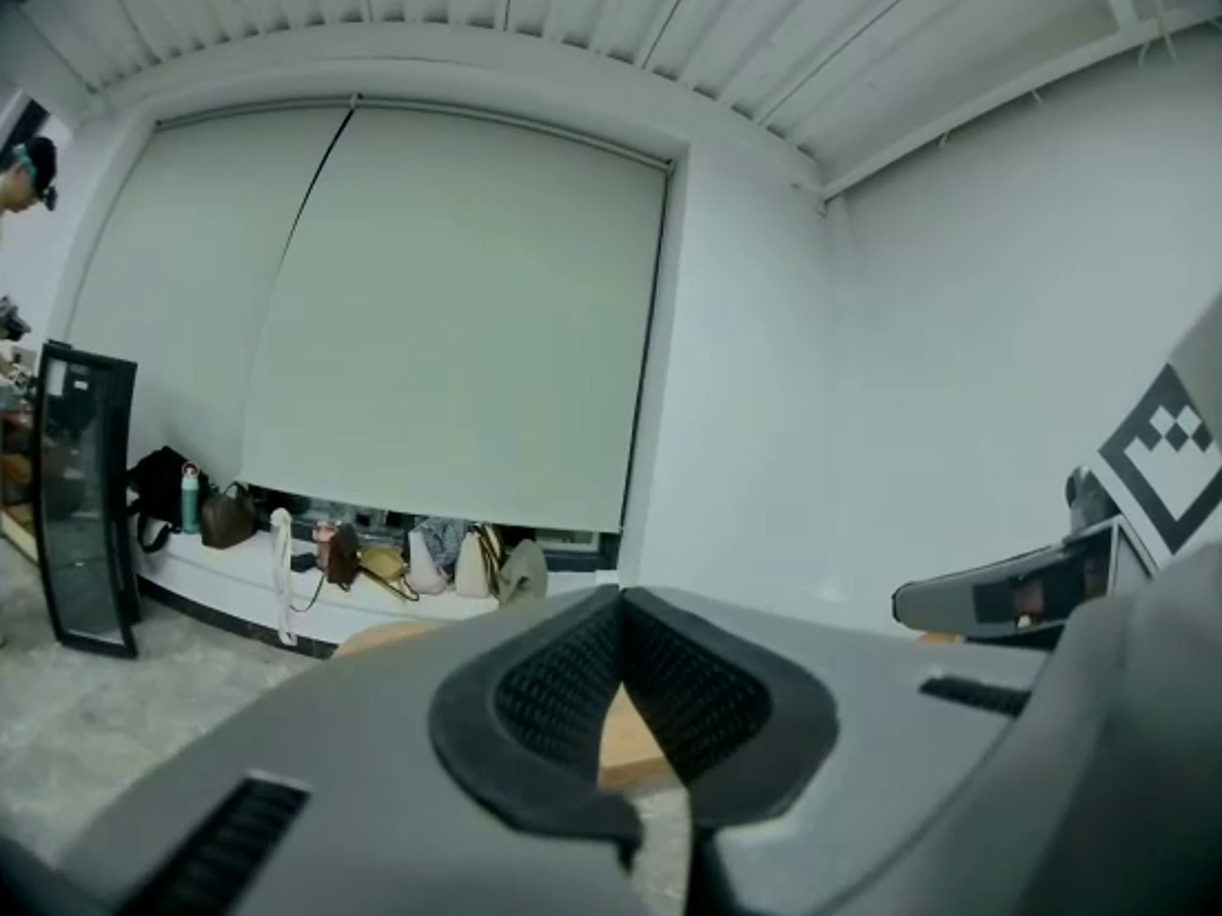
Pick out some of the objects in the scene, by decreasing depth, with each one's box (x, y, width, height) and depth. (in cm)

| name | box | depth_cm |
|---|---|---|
| white roller blind | [244, 109, 421, 421] | 128.2 |
| white bag | [455, 526, 46, 73] | 111.3 |
| tan bag | [497, 539, 51, 69] | 108.6 |
| tan bag | [359, 546, 60, 55] | 107.6 |
| white bag | [408, 530, 40, 64] | 103.2 |
| brown handbag | [326, 523, 35, 67] | 93.7 |

